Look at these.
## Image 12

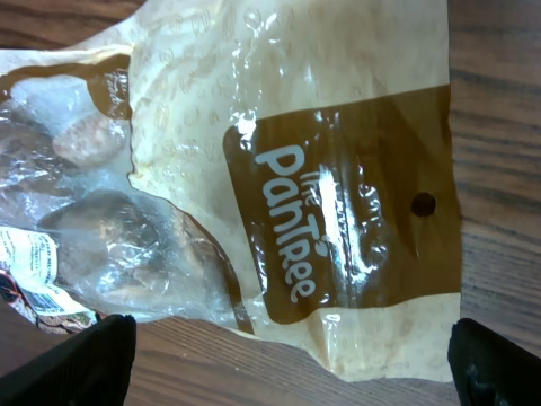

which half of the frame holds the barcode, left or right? left
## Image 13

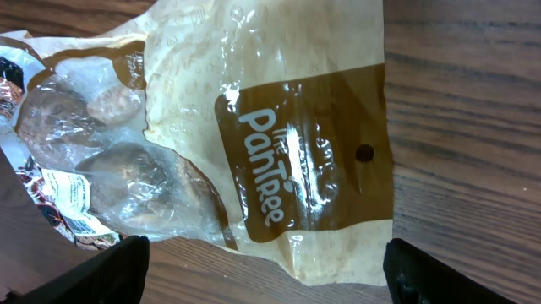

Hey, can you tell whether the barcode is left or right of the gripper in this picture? left
